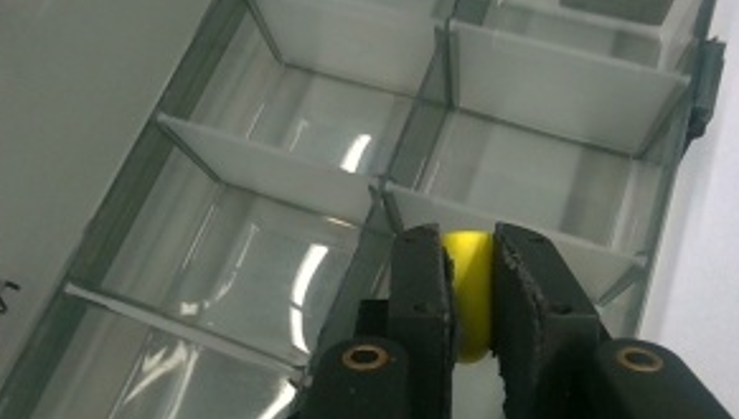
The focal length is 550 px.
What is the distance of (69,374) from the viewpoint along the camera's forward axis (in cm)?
15.2

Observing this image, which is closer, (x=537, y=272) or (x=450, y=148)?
(x=537, y=272)

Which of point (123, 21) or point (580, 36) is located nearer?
point (580, 36)

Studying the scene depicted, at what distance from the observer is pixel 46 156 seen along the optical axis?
0.196 metres

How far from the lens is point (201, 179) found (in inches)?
7.06

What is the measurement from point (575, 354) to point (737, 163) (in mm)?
131

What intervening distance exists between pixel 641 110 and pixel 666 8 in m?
0.047

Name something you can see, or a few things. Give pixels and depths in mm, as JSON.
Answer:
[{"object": "divider", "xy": [567, 87], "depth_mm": 145}]

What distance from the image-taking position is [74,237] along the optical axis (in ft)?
0.587

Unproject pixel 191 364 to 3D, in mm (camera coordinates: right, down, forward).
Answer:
(-51, 45, 163)

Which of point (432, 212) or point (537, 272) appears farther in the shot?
point (432, 212)

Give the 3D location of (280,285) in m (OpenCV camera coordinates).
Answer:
(-0.026, 0.023, 0.167)

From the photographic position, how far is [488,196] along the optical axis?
16.7 centimetres

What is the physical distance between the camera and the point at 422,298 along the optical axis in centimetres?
7.5

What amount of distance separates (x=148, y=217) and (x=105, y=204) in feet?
0.128

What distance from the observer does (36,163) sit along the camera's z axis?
0.641ft

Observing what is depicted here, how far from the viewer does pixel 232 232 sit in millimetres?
176
